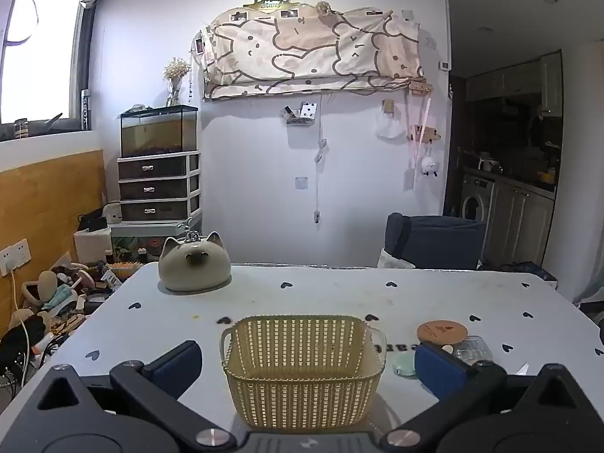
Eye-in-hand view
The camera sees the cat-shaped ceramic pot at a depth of 0.689 meters.
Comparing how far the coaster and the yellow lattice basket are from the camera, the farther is the coaster.
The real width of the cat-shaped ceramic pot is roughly 0.113 meters.
